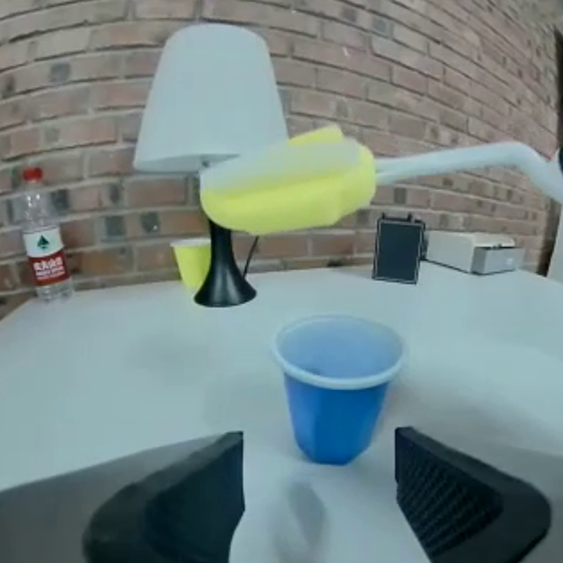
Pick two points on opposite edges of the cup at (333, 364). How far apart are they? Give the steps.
Actual size ≈ 9.1 cm
Edges: (300, 451), (351, 317)
Size in the image = √((351 − 300)² + (451 − 317)²) = 143 px
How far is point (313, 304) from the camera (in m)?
0.40
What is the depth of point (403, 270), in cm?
50.5
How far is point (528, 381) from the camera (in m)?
0.23
